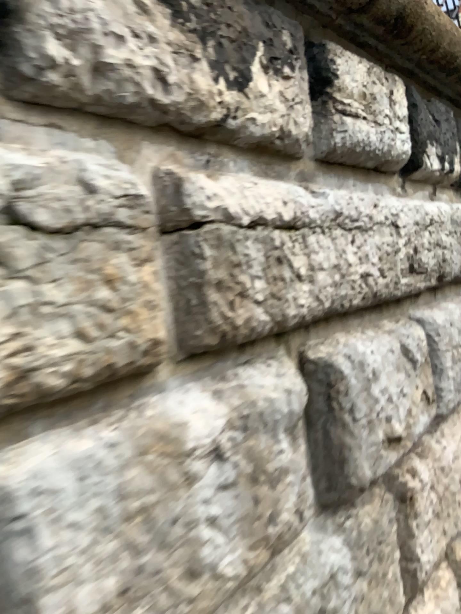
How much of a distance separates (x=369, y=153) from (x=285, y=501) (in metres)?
1.03

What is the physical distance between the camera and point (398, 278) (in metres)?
1.65

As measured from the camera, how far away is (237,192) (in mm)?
1049

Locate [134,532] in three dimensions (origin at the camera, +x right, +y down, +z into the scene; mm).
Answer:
(-141, 345, 768)

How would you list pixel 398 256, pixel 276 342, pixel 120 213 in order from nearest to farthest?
pixel 120 213
pixel 276 342
pixel 398 256

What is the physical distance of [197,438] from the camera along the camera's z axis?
2.95ft

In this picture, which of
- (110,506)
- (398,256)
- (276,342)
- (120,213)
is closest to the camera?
(110,506)

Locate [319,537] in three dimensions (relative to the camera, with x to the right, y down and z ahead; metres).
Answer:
(0.21, 0.56, 1.21)

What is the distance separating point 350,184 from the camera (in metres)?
1.58

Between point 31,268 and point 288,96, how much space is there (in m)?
0.81

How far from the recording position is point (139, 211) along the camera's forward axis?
842mm

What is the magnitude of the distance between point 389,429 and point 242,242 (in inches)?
30.1

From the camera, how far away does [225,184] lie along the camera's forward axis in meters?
1.04

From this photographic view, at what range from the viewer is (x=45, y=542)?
2.19 feet

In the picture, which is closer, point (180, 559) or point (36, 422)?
point (36, 422)

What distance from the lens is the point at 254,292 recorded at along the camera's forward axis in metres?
1.06

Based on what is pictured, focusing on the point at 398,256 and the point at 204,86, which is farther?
the point at 398,256

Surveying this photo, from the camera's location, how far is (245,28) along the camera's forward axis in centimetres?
111

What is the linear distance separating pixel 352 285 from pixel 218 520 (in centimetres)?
74

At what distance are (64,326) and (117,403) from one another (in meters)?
0.20

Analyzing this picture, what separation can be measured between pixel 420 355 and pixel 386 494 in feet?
1.51

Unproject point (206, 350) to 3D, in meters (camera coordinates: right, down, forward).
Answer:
(-0.05, 0.10, 1.02)

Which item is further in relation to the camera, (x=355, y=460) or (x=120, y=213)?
(x=355, y=460)
